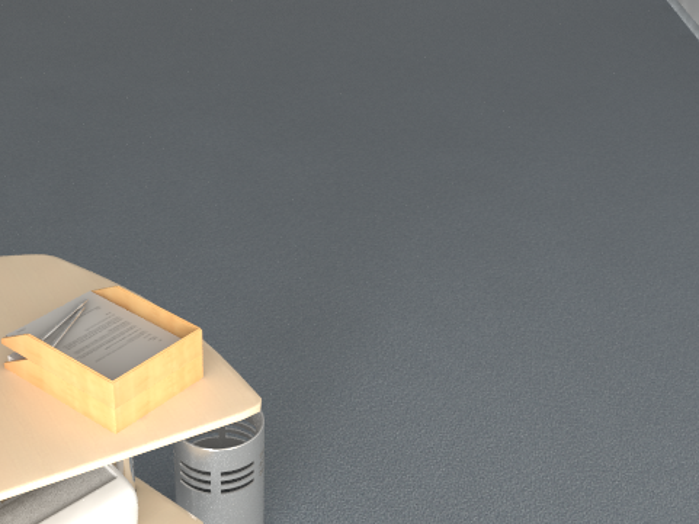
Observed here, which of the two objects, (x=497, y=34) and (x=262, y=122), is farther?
(x=497, y=34)

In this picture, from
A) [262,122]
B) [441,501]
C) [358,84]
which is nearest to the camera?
[441,501]

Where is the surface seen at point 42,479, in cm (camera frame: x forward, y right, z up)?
(224, -52, -37)

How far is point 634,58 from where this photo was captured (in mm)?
5918

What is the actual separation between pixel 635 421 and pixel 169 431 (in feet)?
5.56

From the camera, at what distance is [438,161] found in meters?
4.94

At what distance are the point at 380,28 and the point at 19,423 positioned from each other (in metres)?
4.07

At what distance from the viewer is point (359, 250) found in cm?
435

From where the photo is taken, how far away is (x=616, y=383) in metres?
3.76

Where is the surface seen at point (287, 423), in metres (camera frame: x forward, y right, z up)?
(3.55, -0.17, -0.44)

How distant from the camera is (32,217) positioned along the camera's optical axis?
14.6 feet

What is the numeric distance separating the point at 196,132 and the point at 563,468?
7.46ft

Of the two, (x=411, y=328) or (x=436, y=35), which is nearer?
(x=411, y=328)

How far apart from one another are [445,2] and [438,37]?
49 centimetres

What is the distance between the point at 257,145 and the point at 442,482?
201 cm

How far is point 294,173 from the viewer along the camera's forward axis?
481 cm

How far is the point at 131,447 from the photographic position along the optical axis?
232cm

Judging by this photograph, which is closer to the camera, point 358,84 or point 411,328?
point 411,328

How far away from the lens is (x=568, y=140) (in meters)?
5.15

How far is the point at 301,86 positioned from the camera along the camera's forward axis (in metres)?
5.50

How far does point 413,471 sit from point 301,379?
0.49 meters

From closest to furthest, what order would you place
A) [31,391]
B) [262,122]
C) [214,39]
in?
[31,391], [262,122], [214,39]

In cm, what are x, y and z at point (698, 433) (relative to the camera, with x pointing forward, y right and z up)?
(358, 97, -48)
